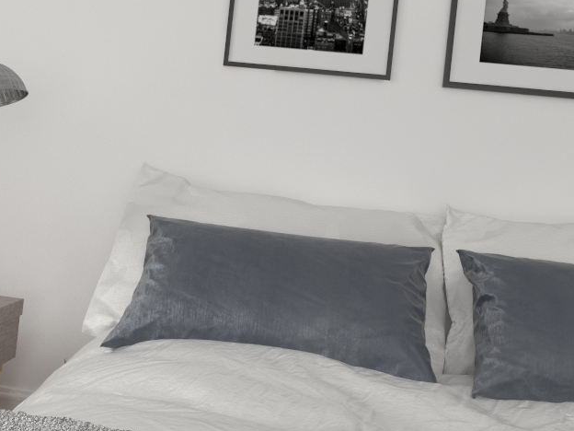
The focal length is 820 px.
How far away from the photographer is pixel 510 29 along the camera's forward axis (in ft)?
8.60

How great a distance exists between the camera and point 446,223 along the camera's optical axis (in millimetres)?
2544

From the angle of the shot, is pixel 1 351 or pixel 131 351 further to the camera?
pixel 1 351

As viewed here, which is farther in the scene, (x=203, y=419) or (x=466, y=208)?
(x=466, y=208)

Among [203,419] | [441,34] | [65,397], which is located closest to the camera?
[203,419]

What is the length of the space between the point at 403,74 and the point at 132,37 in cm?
90

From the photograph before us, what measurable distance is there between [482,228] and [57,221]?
1.38 m

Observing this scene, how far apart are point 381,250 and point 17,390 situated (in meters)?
1.37

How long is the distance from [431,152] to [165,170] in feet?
2.86

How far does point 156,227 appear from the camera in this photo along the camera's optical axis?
7.50ft

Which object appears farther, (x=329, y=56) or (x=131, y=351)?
(x=329, y=56)

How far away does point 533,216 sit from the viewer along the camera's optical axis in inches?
104

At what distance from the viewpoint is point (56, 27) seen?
2696 mm

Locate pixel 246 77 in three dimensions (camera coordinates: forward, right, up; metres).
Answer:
(2.67, -0.13, 0.45)

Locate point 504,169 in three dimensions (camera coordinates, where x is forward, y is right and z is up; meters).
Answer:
(2.65, 0.69, 0.15)

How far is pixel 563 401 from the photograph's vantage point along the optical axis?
198cm

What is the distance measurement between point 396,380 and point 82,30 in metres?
1.57

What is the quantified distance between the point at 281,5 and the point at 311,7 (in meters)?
0.10

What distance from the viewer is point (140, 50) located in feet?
8.81

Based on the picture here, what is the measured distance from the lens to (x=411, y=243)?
2.45 metres

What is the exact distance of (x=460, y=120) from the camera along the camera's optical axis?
2647 mm

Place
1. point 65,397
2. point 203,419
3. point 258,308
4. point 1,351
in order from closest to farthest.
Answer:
point 203,419, point 65,397, point 258,308, point 1,351

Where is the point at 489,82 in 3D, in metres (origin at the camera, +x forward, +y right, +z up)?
(2.63, 0.64, 0.42)
